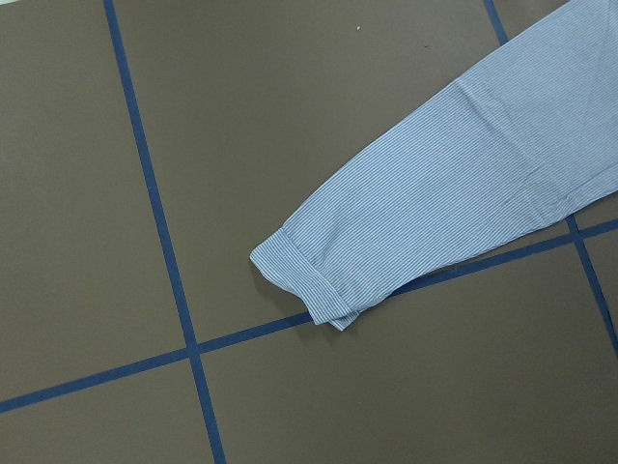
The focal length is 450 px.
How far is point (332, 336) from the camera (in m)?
0.435
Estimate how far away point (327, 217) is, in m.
0.447
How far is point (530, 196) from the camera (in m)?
0.465
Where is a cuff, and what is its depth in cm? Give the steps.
Pixel: (277, 258)
Opposite edges: (263, 242), (332, 320)
Size in the image = √((332 - 263)² + (320 - 242)²) = 104 px
Physical size ≈ 10.0 cm
Depth = focal length · physical size / size in the image = 450 · 10.0 / 104 = 43.3 cm
